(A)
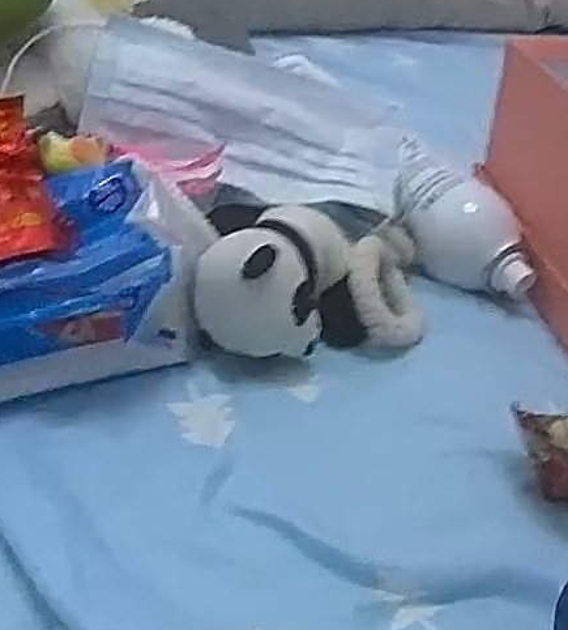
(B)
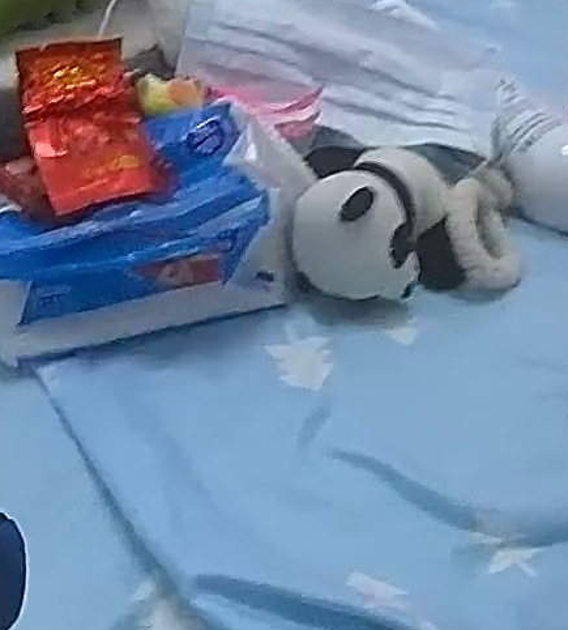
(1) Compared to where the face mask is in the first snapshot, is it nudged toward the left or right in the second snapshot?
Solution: right
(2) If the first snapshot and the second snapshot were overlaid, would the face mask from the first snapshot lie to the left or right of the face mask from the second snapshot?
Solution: left
